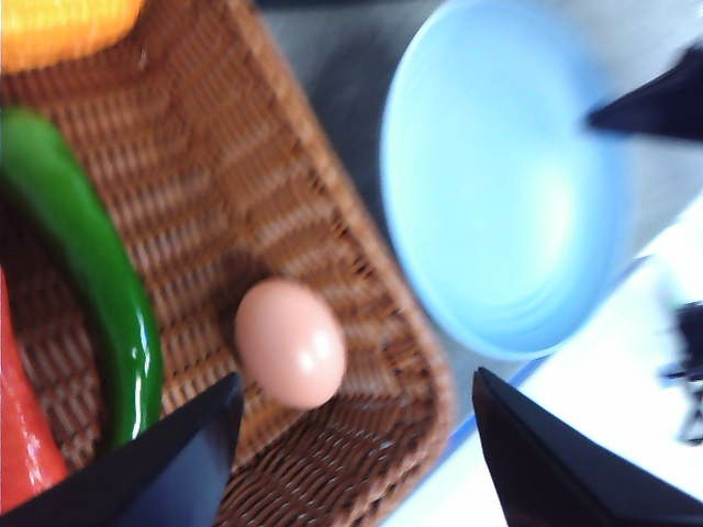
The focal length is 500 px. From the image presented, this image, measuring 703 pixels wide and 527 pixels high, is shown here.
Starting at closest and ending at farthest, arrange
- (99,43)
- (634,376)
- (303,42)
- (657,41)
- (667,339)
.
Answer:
(99,43) < (303,42) < (634,376) < (667,339) < (657,41)

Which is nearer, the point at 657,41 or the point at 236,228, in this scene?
the point at 236,228

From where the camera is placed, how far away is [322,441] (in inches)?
9.29

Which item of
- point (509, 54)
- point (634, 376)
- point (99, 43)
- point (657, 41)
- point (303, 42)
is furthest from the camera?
point (657, 41)

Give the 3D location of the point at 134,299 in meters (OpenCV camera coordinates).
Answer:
(-0.088, 0.014, 0.190)

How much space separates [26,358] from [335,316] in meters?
0.12

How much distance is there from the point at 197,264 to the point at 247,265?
0.080 ft

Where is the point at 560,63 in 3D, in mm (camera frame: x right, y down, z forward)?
(149, -153, 383)

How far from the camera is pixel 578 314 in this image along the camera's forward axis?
14.19 inches

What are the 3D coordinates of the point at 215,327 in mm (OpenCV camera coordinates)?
(-70, 30, 233)

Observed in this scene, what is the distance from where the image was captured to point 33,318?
19.5 centimetres

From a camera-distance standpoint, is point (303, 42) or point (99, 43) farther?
point (303, 42)

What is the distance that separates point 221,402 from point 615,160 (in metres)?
0.40

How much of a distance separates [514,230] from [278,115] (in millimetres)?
206

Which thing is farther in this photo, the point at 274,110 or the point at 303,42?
the point at 303,42

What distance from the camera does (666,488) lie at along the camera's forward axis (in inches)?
2.94

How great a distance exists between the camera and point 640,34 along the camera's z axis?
0.57 m

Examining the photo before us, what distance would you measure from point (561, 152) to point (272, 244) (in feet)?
0.89

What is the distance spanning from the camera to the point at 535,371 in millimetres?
351

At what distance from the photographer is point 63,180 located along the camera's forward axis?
0.18m

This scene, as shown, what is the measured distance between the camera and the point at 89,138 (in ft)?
0.73

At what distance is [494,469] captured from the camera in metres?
0.11

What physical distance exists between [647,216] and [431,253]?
0.933 feet
